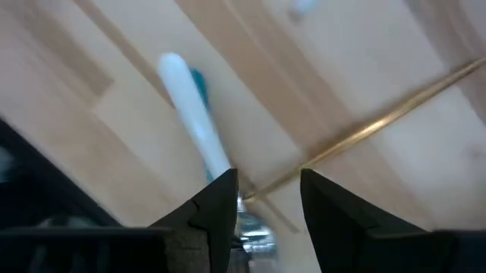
The lateral correction needed for the white-handled fork located at (192, 114) is to the left.
With the gripper as reference, the gold utensil located at (367, 129) sits to the right.
Moving straight along its axis, the tool tip reaches the level of the gold utensil located at (367, 129) after 4.4 centimetres.
The forward offset of the white-handled fork located at (192, 114) from the gripper's fingertips along the gripper's axis is 4.7 centimetres.
